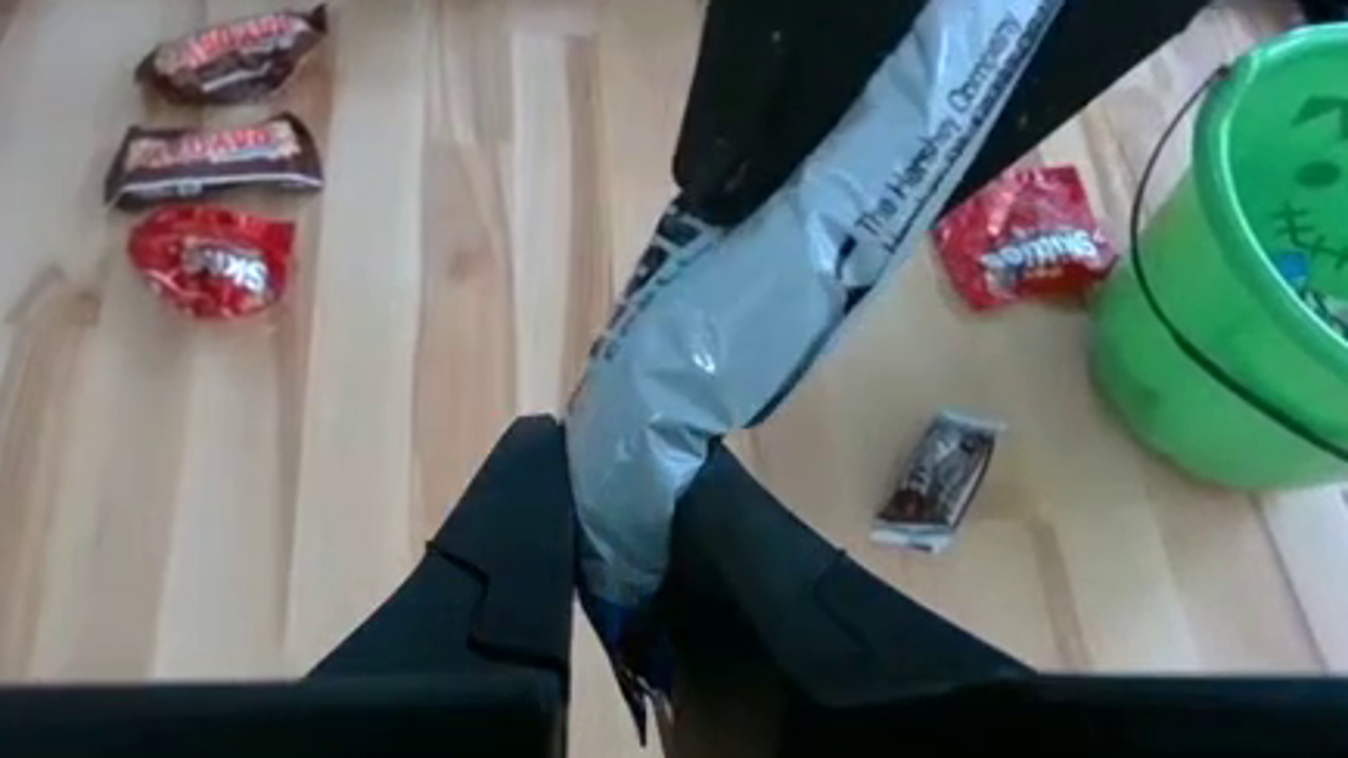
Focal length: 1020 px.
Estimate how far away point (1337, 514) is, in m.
0.421
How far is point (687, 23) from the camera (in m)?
0.529
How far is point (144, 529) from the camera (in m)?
0.386
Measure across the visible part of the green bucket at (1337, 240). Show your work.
Physical size ≈ 16.6 cm
Edge pixels: (1313, 29), (1313, 483)
Size in pixels = 483 - 29 = 454 px
